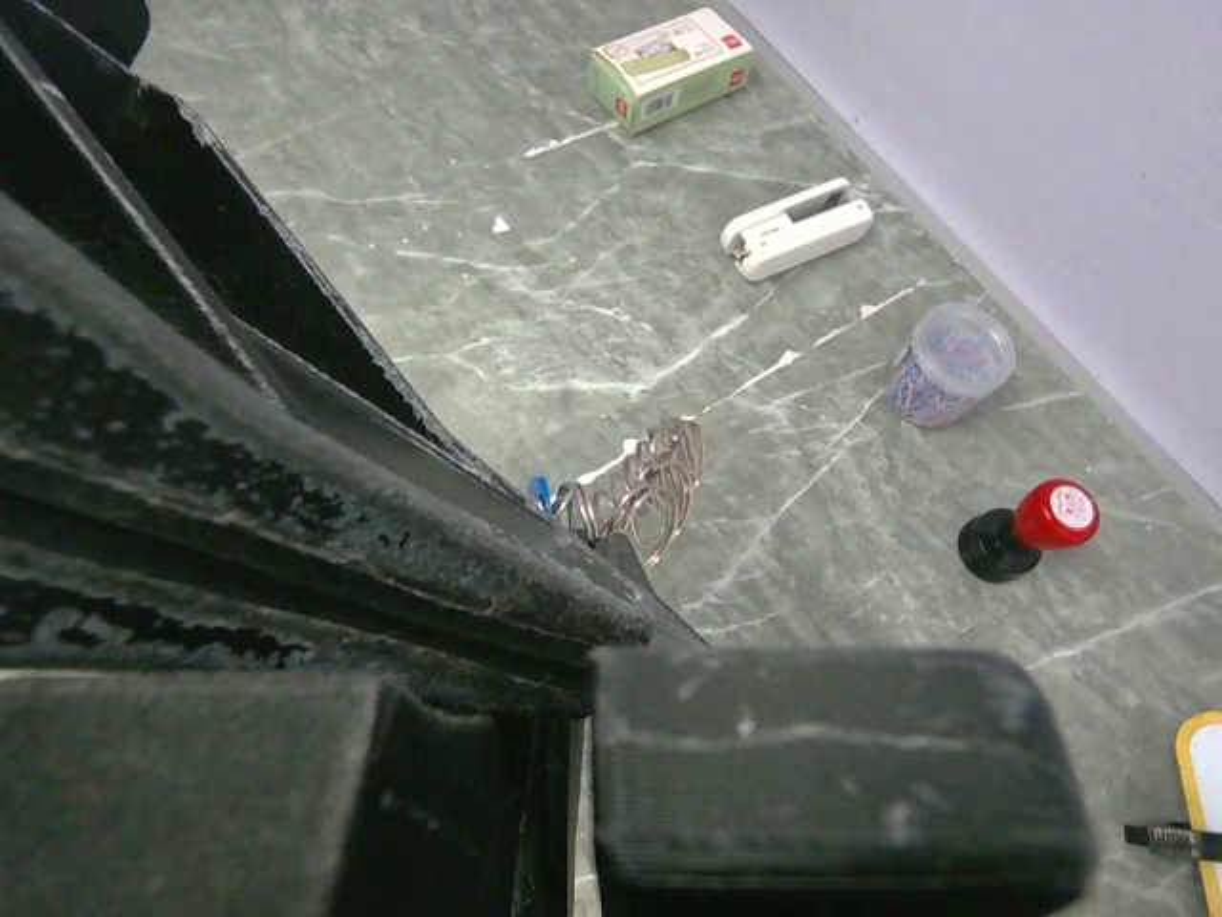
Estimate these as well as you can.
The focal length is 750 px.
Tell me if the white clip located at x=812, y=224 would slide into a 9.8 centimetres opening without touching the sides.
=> Yes.
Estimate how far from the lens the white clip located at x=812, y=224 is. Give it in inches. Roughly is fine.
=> 19 inches.
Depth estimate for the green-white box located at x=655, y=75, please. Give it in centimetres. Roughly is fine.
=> 52 centimetres.
